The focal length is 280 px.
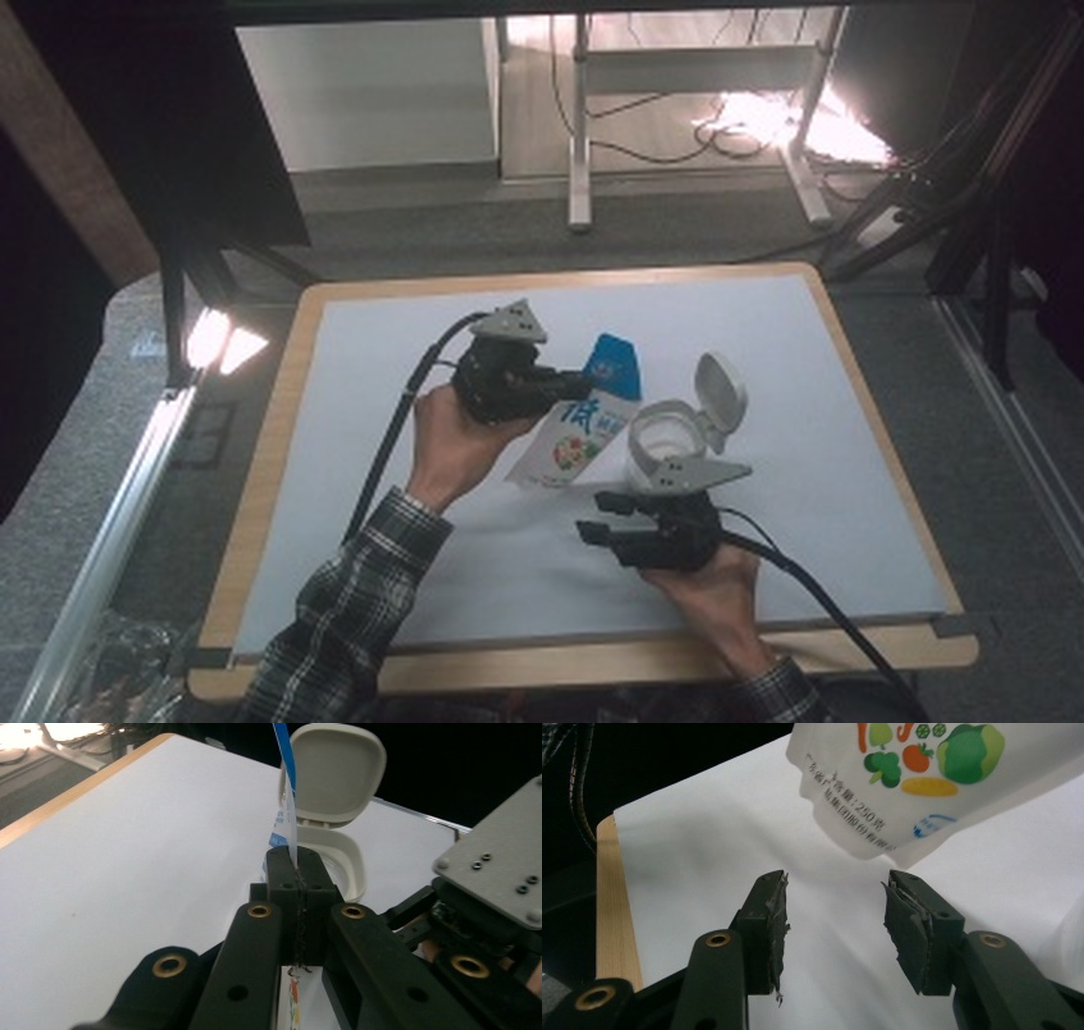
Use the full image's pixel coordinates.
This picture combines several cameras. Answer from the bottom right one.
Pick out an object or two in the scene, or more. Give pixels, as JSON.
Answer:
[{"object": "pouch", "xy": [926, 781]}]

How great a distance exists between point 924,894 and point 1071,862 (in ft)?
0.463

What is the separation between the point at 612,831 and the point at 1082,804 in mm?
469

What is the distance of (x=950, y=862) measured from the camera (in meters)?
0.180

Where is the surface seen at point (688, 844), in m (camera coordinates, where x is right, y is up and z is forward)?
(-0.116, 0.029, 0.259)

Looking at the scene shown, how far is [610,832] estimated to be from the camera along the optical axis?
1.162 ft

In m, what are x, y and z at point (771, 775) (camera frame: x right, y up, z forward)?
(-0.048, 0.119, 0.326)

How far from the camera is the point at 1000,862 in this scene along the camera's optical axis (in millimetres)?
171

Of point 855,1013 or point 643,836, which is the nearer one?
point 855,1013

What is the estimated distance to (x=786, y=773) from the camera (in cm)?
32.0

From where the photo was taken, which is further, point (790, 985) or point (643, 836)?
point (643, 836)

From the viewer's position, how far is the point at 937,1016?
0.121 m

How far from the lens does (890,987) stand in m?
0.134

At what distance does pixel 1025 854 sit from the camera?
17.1cm

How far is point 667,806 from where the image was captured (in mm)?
330

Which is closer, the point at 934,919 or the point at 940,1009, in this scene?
the point at 934,919

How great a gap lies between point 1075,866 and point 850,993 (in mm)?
148
